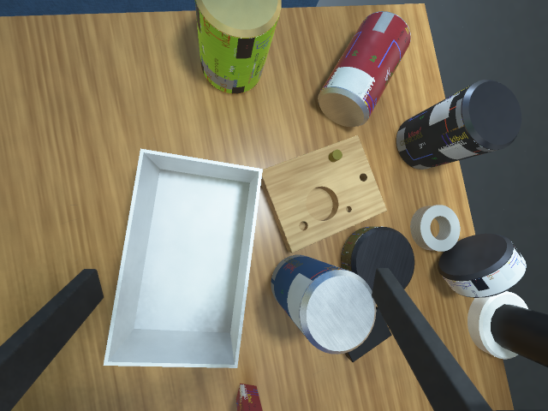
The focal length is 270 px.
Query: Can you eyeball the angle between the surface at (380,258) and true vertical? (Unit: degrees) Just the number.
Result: 90
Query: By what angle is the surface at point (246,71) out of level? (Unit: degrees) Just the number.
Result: 90
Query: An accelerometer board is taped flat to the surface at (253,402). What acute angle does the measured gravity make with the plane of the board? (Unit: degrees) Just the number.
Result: 0
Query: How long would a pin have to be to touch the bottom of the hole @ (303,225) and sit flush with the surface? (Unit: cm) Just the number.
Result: 1
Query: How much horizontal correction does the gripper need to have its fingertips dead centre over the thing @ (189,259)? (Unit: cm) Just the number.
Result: 3
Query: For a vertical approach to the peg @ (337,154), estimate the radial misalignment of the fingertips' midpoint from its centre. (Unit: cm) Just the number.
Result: 17
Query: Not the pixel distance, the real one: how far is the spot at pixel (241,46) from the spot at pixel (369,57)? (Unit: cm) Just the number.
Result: 15
